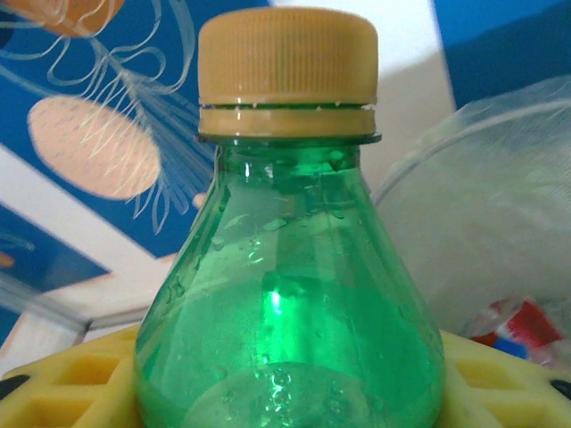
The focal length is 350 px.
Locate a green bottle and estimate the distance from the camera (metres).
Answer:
(285, 321), 0.059 metres

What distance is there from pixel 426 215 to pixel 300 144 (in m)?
0.257

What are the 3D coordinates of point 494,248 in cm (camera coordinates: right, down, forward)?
(19.9, 3.2, 32.8)

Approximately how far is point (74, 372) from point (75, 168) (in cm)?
50.0

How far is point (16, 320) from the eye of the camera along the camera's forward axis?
2.565ft

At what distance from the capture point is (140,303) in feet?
2.623

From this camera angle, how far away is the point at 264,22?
6.1 cm

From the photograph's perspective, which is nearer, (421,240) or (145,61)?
(421,240)

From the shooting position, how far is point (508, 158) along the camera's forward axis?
0.274 m

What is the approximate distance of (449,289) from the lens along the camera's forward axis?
1.141 feet

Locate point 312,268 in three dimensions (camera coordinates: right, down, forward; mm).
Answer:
(5, 10, 62)

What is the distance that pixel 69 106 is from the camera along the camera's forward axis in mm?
412

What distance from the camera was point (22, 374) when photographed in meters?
0.065

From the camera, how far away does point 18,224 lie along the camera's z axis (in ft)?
1.990

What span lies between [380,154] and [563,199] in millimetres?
191

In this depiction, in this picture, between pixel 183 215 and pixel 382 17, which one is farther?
pixel 183 215

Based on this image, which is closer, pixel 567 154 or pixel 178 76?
pixel 567 154

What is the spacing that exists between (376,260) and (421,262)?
268mm
